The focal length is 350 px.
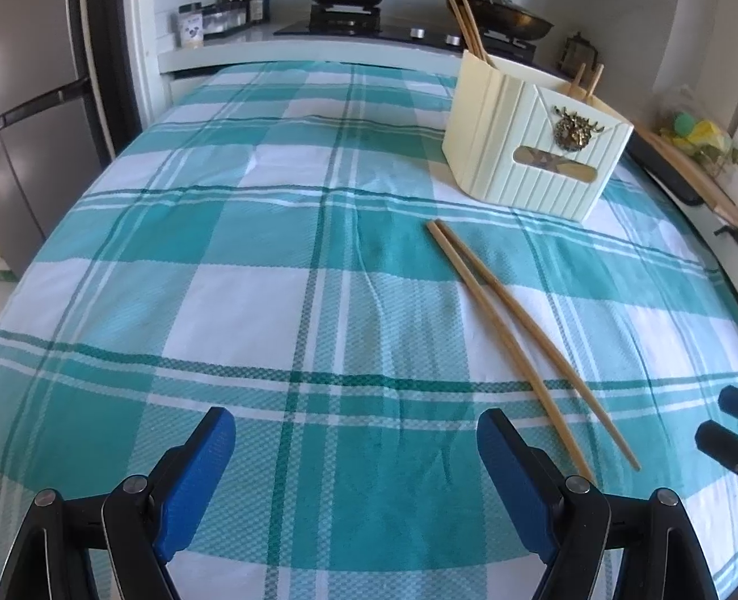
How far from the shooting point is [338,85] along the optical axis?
49.8 cm

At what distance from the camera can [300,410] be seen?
0.540 ft

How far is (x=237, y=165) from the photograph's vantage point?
30.5 cm

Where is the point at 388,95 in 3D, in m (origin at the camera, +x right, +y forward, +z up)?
(0.034, 0.484, 0.321)

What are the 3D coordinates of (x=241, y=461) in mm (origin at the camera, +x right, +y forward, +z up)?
(-59, 143, -75)

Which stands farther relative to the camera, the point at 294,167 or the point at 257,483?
the point at 294,167

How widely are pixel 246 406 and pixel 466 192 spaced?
0.27 metres

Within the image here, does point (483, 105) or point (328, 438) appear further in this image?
point (483, 105)

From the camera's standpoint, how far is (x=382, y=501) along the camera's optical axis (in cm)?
13.9

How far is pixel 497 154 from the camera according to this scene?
27.0 centimetres

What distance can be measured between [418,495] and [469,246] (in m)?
0.18

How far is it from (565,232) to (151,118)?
81.3cm

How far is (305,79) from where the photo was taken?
1.680 feet

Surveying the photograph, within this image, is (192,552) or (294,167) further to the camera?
(294,167)

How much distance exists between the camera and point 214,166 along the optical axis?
302 millimetres

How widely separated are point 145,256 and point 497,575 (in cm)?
29.4

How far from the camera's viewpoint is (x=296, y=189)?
11.22 inches
